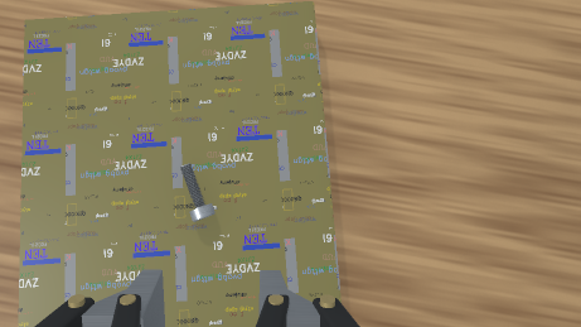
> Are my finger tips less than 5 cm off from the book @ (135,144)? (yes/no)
No.
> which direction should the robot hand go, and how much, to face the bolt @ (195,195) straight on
Left 1.5 cm and up 1.5 cm.
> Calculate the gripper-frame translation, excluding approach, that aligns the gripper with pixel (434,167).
Right 11.2 cm and up 1.8 cm.
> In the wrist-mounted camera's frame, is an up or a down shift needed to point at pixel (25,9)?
Up.
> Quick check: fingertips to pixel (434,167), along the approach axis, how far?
9.7 cm.
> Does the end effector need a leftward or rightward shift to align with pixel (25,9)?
Left.
